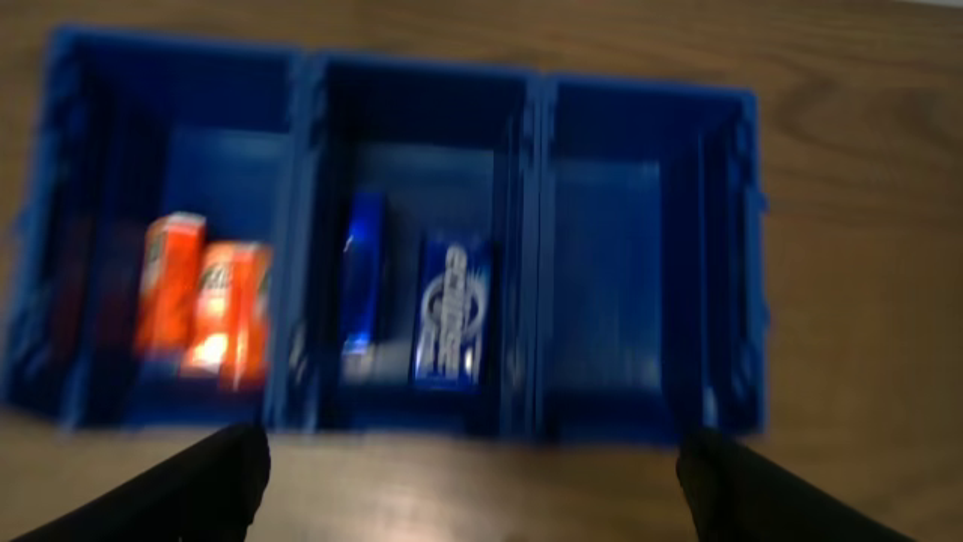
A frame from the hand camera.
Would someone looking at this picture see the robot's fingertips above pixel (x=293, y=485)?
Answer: Yes.
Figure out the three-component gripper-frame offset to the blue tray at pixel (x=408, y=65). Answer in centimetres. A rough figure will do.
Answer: 3 centimeters to the left; 5 centimeters up; 15 centimeters forward.
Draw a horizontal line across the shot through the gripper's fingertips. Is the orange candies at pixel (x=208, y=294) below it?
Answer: No.
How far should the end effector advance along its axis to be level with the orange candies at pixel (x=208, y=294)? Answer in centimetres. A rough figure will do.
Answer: 13 centimeters.
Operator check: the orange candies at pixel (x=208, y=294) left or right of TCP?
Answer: Left.
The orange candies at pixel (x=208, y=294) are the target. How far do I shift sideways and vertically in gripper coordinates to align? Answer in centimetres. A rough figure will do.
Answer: 14 centimeters to the left; 5 centimeters down.
